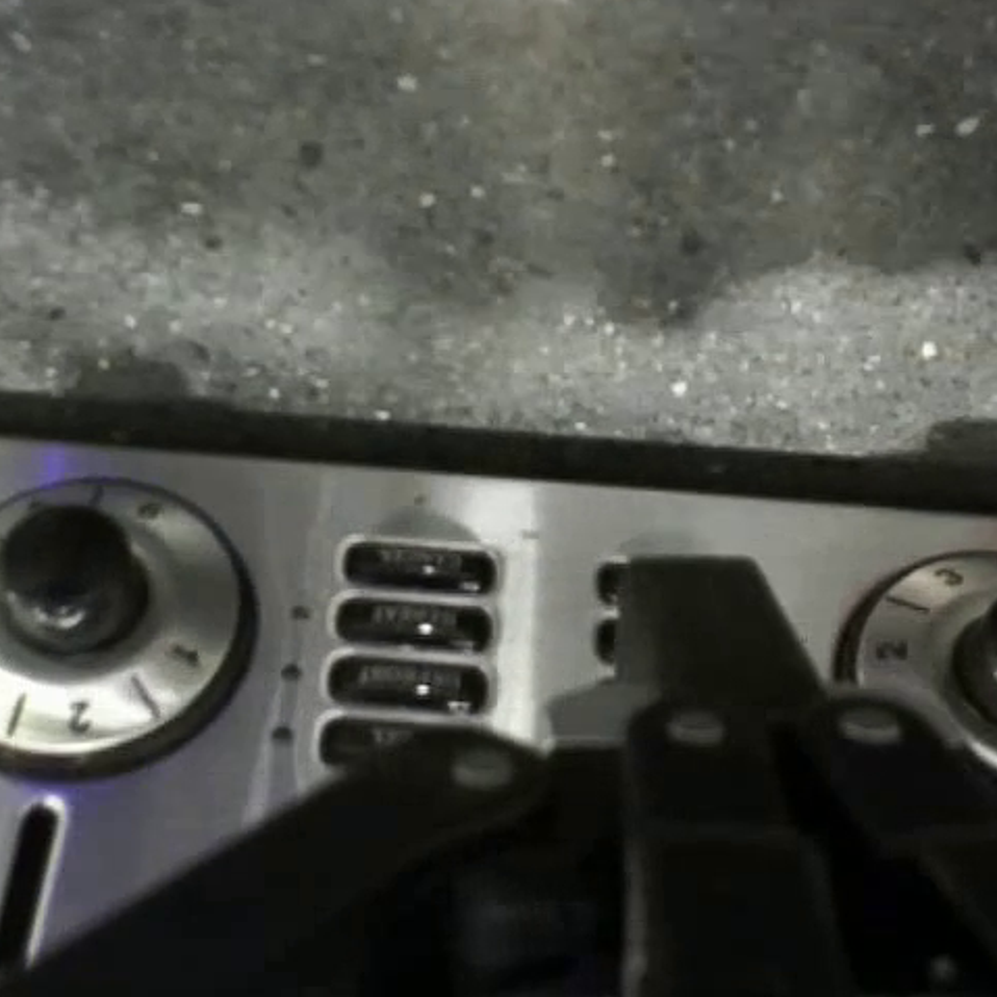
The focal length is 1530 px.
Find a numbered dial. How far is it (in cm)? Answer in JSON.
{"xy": [78, 621], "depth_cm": 21.9}
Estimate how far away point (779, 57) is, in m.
0.192
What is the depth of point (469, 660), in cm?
23.0
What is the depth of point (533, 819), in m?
0.119
